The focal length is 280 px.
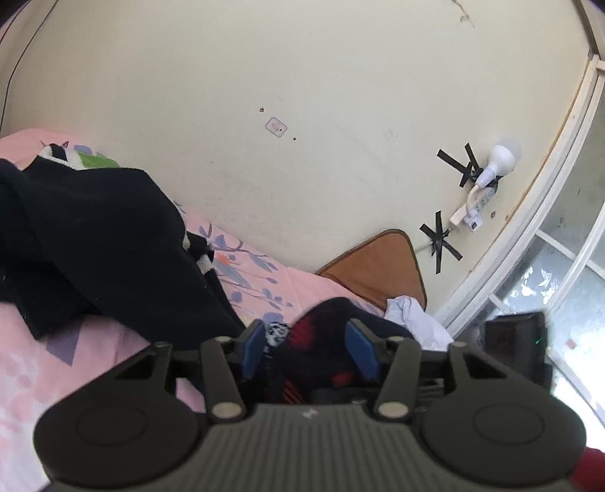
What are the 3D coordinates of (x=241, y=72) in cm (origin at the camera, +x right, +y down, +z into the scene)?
(-10.4, -28.8, 35.1)

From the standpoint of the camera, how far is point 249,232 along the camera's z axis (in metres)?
0.501

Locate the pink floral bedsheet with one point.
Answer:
(56, 363)

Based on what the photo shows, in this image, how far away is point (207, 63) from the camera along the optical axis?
0.322m

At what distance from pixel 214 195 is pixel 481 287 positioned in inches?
31.44

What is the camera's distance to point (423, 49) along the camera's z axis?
0.406 meters

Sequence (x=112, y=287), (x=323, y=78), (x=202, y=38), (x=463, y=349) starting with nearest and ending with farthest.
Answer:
1. (x=463, y=349)
2. (x=112, y=287)
3. (x=202, y=38)
4. (x=323, y=78)

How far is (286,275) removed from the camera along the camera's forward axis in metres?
0.503

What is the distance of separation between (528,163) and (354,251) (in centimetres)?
64.7

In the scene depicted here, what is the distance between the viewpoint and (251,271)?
43.1cm

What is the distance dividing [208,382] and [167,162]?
0.424 meters

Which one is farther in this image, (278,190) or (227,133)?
(278,190)

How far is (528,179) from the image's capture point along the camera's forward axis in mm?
667

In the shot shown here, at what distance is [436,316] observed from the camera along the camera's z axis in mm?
824

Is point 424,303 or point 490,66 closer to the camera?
point 490,66

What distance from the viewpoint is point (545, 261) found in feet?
2.088

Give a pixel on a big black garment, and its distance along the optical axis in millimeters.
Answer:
(95,243), 151 millimeters

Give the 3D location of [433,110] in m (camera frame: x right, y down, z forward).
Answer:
(0.256, -0.308, 0.480)

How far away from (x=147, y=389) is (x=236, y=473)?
0.122ft
